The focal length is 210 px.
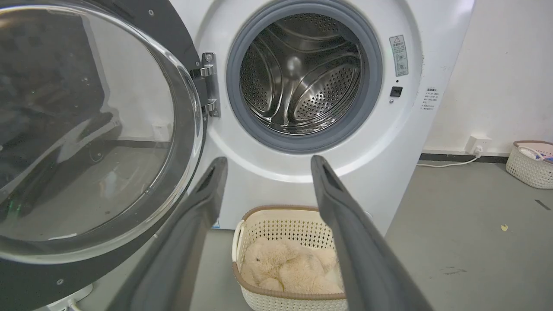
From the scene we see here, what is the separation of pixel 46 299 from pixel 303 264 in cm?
44.7

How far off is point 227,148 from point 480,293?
790mm

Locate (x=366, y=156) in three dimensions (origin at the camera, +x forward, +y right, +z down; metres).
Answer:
(0.528, 0.228, 0.013)

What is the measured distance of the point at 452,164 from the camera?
108.6cm

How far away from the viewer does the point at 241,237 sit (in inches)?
20.77

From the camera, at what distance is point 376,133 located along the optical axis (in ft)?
1.658

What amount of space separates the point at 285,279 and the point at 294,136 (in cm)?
34.2

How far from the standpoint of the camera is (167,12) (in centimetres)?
31.6

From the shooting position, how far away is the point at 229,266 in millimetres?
594

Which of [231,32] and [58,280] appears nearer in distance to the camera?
[58,280]

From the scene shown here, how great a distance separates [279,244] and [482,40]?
116.0cm

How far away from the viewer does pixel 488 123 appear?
3.307 feet

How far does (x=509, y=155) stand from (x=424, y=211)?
772 mm

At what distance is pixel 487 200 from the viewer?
2.797 feet

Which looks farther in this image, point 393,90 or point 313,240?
point 313,240

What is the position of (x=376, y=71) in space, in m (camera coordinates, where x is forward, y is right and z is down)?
(0.436, 0.212, -0.166)

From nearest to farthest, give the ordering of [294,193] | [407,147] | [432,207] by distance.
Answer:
[407,147] < [294,193] < [432,207]

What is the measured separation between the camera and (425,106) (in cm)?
44.8

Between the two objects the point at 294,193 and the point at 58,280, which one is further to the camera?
the point at 294,193

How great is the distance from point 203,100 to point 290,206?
365 millimetres

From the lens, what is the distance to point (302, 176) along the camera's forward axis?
0.570m

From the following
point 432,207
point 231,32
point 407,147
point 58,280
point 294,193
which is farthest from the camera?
point 432,207

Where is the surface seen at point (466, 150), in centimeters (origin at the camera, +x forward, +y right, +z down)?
(107.7, 100.8, -0.6)
